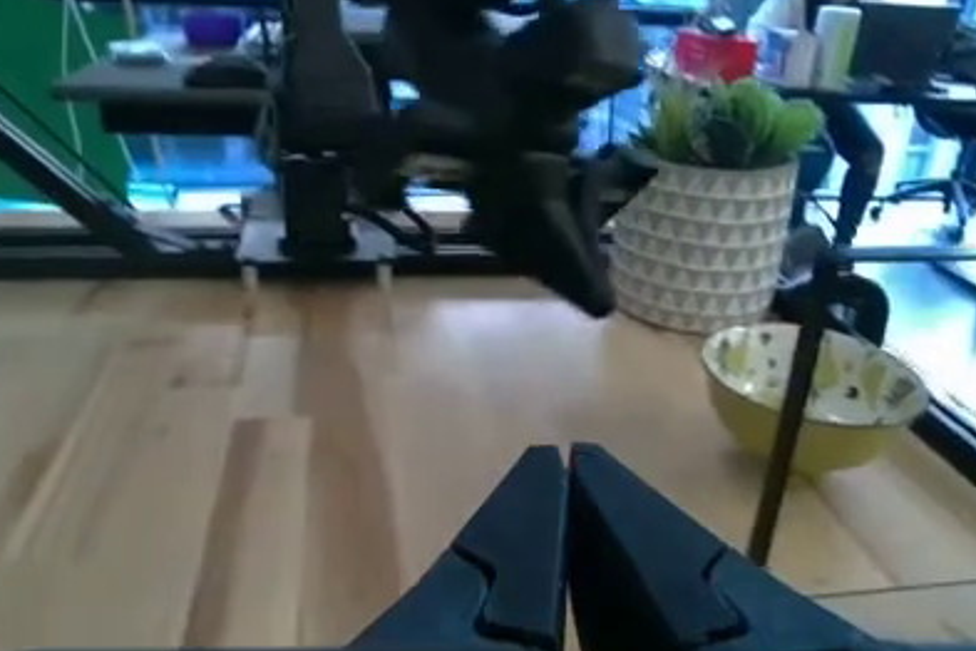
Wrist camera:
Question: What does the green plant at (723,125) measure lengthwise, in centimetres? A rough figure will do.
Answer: around 12cm

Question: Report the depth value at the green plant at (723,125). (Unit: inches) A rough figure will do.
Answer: around 23in

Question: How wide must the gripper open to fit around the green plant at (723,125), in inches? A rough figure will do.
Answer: around 2in

